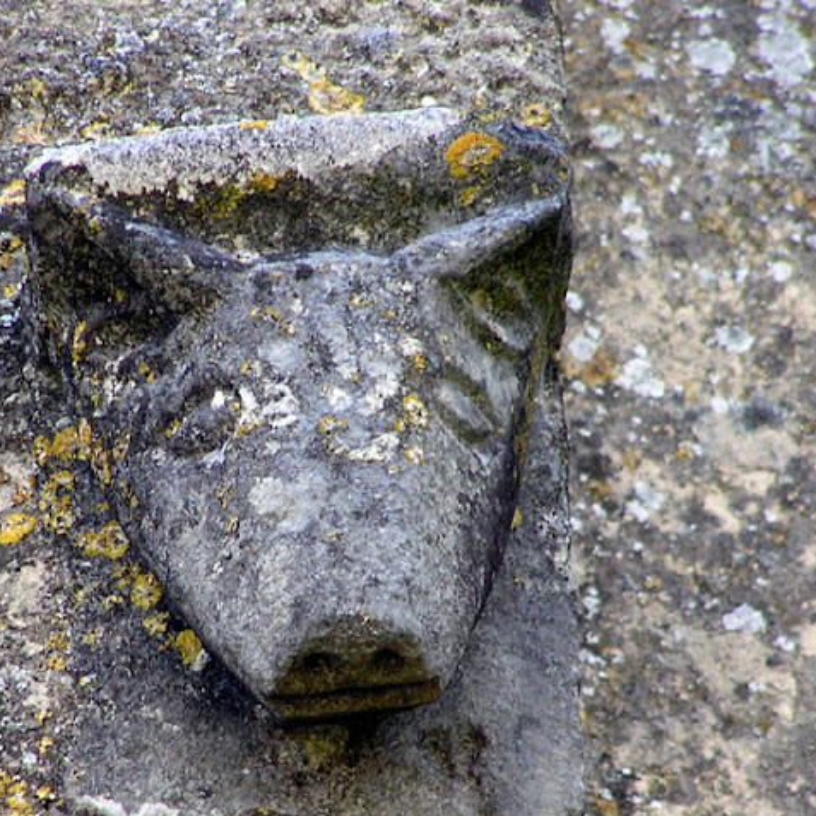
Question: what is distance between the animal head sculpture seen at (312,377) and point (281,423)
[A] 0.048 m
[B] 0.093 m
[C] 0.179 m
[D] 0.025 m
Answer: [D]

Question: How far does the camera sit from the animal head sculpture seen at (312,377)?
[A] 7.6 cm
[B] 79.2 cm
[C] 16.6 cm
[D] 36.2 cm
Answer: [B]

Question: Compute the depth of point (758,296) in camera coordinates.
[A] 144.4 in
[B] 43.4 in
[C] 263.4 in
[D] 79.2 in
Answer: [B]

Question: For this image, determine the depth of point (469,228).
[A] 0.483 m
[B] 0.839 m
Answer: [B]

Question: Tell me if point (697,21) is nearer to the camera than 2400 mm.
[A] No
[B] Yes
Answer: [B]

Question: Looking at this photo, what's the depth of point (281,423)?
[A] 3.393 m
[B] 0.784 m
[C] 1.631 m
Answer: [B]

